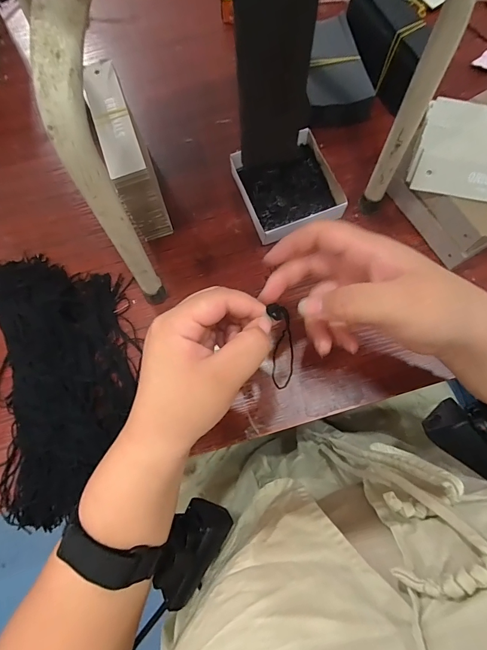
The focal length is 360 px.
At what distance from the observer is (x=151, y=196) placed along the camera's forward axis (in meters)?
0.347

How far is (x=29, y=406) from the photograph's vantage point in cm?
34.0

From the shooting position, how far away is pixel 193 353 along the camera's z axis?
0.214 metres

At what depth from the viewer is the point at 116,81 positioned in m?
0.336

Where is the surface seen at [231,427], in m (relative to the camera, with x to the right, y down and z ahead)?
(-0.012, 0.101, 0.359)

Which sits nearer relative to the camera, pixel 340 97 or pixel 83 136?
pixel 83 136

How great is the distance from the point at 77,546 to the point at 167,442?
0.272 ft

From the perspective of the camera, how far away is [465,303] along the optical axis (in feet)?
0.695

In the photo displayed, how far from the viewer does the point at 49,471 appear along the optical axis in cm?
32.3

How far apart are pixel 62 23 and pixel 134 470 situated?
0.221 m

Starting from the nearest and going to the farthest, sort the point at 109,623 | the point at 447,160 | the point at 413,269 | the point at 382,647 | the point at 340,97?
the point at 382,647, the point at 413,269, the point at 109,623, the point at 447,160, the point at 340,97

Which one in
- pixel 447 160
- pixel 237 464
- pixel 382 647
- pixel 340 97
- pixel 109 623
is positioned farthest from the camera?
pixel 237 464

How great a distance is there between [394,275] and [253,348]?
94mm

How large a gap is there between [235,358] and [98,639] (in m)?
0.201

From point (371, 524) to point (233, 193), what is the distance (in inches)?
13.69

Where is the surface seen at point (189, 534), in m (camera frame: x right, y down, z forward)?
(-0.038, 0.147, 0.256)

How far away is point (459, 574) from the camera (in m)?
0.157

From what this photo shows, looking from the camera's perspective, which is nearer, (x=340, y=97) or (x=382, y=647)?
(x=382, y=647)

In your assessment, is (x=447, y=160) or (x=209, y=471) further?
(x=209, y=471)

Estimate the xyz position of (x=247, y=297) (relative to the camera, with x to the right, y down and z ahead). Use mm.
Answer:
(3, -18, 235)

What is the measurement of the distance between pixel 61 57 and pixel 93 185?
0.209 ft

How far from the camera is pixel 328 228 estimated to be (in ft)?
0.774

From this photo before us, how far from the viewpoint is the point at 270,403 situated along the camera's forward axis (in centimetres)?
36.6
